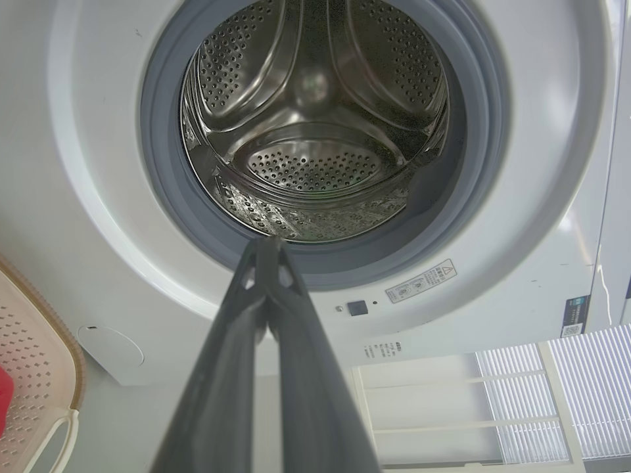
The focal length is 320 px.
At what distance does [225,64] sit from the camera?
2.019 ft

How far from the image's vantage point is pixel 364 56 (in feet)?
1.960

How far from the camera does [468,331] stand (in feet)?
1.383

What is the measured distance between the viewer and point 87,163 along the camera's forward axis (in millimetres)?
321

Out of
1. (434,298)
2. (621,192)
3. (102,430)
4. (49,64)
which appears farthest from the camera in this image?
(102,430)

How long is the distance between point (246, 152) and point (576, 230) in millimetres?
585

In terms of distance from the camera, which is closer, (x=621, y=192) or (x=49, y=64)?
(x=49, y=64)

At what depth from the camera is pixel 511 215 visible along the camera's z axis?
1.137 feet

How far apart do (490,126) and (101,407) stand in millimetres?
702

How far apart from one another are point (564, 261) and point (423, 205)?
0.148 m

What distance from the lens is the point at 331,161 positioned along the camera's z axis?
0.734 m

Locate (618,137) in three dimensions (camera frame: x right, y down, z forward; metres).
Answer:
(0.252, -0.083, 0.288)

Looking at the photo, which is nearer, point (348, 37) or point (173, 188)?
point (173, 188)

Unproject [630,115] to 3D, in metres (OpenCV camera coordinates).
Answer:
(0.254, -0.098, 0.278)

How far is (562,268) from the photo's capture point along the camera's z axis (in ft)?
1.196

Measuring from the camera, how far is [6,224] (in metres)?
0.354

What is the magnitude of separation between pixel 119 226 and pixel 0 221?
0.159m

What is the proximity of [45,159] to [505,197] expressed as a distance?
0.471m

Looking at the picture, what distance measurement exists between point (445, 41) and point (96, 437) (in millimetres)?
731

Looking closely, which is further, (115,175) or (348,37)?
(348,37)

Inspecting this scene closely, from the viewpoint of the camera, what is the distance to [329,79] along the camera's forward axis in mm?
624

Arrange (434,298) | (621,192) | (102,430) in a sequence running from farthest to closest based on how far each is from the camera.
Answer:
(102,430) → (434,298) → (621,192)

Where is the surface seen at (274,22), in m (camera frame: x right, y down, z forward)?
(-0.074, -0.392, 0.570)
